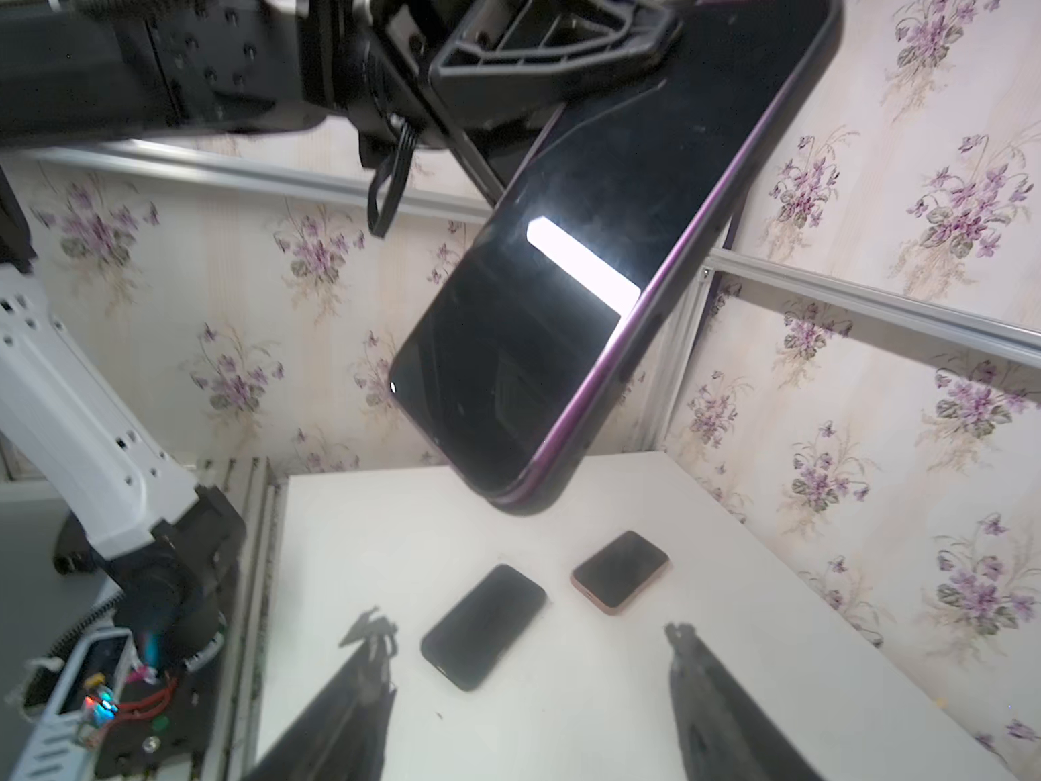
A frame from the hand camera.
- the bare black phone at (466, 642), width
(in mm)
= 71
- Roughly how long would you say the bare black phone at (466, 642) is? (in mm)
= 146
